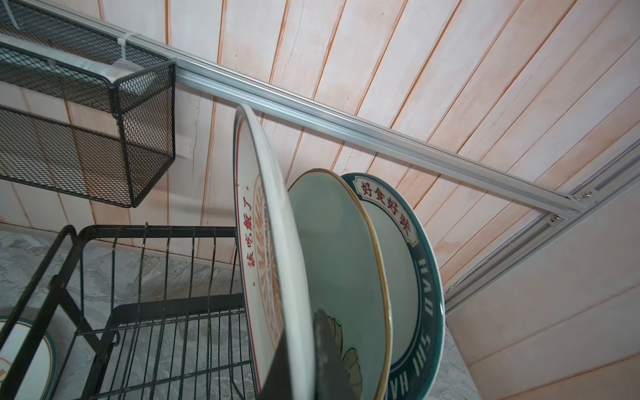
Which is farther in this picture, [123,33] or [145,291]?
[145,291]

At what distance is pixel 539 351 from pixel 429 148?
48.9cm

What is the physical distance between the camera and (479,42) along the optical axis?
313mm

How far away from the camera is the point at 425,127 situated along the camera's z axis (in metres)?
0.381

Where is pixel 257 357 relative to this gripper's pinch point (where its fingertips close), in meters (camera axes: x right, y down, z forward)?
(-0.035, 0.065, 0.077)

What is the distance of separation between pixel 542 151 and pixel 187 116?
2.044 ft

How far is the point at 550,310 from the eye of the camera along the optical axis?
0.467 m

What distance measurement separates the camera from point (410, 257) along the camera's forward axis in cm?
16.3

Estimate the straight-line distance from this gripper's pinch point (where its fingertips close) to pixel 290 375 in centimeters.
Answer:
4.1

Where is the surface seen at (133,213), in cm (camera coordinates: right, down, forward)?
(-34.6, 3.2, 45.3)

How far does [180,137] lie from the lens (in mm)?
372

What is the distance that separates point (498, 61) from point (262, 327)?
0.449 m

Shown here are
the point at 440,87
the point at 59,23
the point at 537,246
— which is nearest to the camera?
the point at 59,23

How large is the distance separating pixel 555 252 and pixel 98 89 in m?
0.792

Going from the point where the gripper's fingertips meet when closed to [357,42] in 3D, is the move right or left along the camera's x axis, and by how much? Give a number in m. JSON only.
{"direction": "right", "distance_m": 0.075}

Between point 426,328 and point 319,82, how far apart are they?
0.312 m

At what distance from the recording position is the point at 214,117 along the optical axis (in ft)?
1.173

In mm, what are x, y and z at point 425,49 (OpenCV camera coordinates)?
(173, -195, 316)

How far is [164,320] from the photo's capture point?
0.384 m

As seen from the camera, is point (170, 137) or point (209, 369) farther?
point (170, 137)

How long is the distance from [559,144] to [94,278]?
872 mm

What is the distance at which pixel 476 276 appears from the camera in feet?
1.945

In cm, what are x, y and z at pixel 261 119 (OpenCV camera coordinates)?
(-6.9, -11.7, 36.2)

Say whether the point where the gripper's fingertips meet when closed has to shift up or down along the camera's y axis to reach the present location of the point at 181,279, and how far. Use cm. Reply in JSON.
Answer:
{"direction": "down", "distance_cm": 11.0}

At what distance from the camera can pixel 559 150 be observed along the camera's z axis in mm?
407

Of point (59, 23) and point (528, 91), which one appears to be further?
point (528, 91)

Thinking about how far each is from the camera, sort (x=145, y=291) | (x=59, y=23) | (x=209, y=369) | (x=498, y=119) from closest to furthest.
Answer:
(x=209, y=369), (x=59, y=23), (x=498, y=119), (x=145, y=291)
